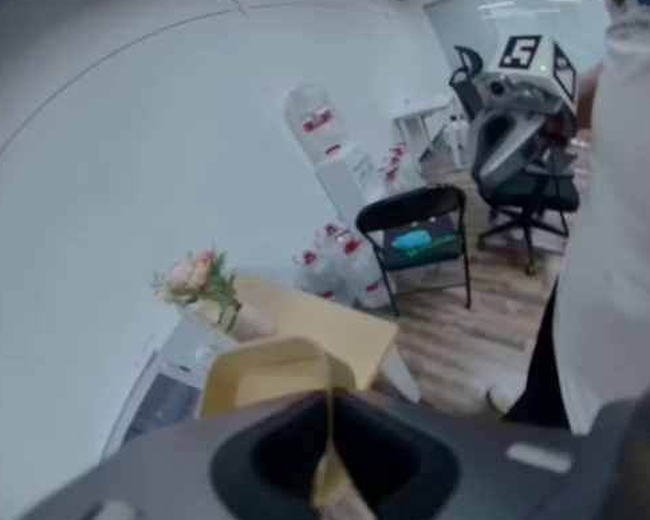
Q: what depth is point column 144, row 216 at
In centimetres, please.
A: 76.2cm
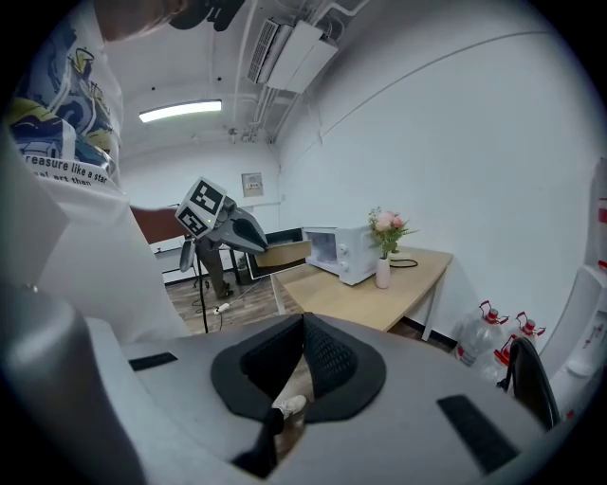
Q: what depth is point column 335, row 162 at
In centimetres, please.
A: 155.3cm
